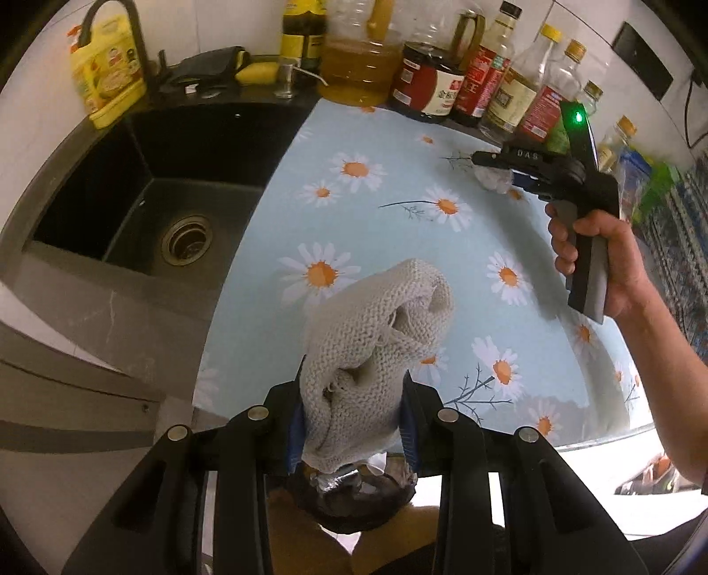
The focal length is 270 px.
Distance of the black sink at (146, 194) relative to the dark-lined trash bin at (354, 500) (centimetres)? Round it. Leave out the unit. 79
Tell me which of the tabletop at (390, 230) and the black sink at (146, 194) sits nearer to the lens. tabletop
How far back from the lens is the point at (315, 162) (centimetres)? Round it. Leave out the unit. 27
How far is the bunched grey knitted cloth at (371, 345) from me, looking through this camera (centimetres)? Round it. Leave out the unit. 8
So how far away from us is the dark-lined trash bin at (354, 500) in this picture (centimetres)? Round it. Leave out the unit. 46
